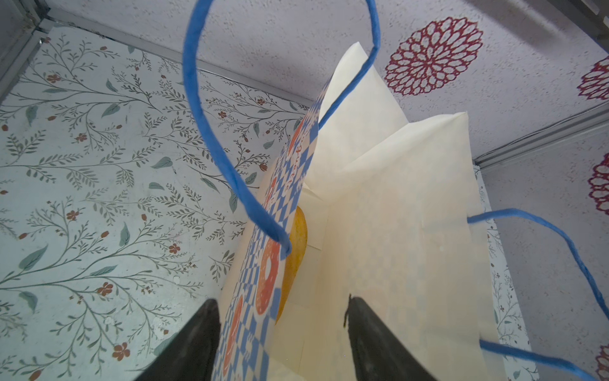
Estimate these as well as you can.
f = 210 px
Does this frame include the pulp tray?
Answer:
nope
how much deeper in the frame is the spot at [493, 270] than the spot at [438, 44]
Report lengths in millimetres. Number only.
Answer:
147
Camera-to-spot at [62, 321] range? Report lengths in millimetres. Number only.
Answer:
259
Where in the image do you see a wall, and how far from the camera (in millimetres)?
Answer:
[273, 41], 431 millimetres
